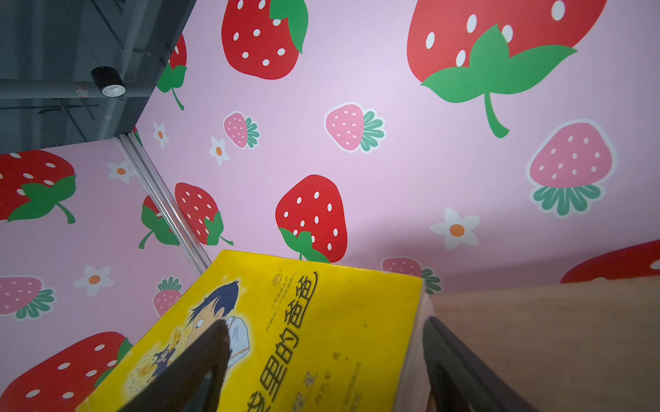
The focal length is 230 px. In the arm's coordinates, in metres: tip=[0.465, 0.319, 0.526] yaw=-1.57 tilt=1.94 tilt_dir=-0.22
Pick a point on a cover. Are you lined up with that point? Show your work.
Cover: pixel (321, 339)
Spot straight below the gripper: (349, 380)
Error right in the picture ≈ -0.008 m
Error up in the picture ≈ 0.020 m
Picture right, in the arm's axes = (cos(yaw), sin(yaw)) = (cos(-1.57), sin(-1.57)) = (0.001, -1.000)
Picture up, in the arm's axes = (-sin(yaw), cos(yaw)) = (1.000, 0.001)
Move = error right × picture right + error up × picture up = -0.008 × (0.001, -1.000) + 0.020 × (1.000, 0.001) = (0.020, 0.008) m
Goal = tip + move = (0.465, 0.319) + (0.020, 0.008) = (0.485, 0.327) m
Length of the move = √(0.020² + 0.008²) = 0.022 m
Lined up (within 0.02 m)? 0.022 ≥ 0.02, so no
